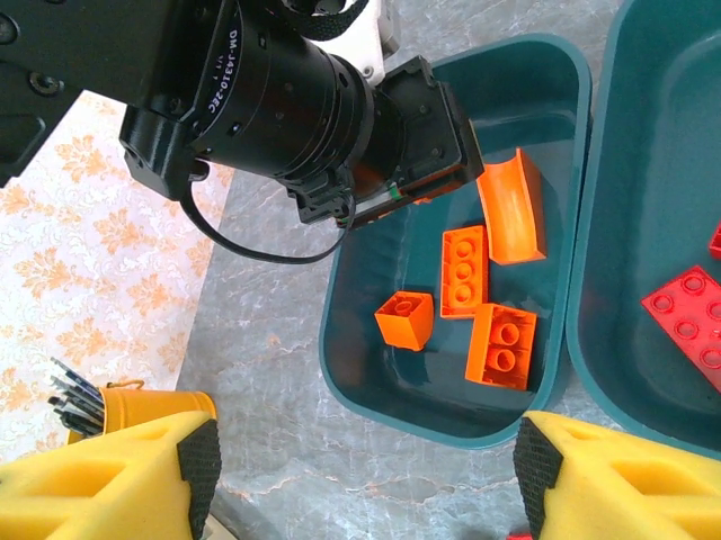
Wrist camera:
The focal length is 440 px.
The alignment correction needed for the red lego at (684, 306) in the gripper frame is 157 millimetres to the right and 40 millimetres down.
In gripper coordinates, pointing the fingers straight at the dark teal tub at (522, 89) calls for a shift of 108 millimetres to the right and 50 millimetres up.
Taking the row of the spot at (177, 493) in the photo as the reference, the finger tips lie above it.
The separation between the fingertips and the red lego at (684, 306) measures 200 millimetres.
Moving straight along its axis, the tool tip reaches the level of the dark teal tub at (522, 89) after 256 millimetres.
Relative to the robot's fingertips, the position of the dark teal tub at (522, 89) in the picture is higher.
